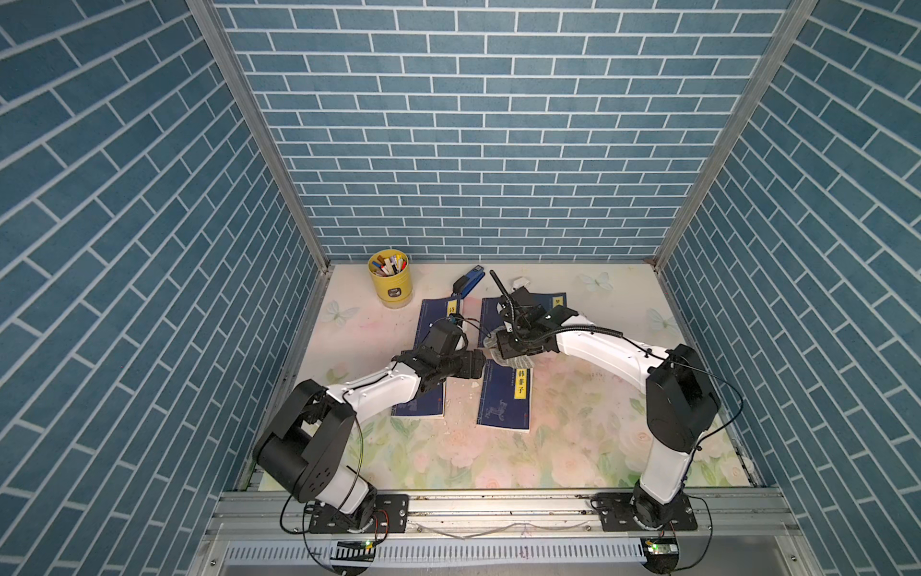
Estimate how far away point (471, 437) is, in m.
0.86
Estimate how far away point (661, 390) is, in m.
0.47
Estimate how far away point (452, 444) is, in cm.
84.9
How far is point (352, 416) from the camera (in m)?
0.46
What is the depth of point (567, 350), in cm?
63.5
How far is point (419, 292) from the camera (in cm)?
114.4
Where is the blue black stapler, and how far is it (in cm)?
(462, 286), 110.8 cm
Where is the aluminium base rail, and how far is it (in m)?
(422, 515), 0.764 m
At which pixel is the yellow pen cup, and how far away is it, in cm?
(392, 279), 100.4 cm
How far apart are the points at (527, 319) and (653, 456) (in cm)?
31.5
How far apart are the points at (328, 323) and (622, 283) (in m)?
0.96
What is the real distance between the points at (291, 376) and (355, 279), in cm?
36.2
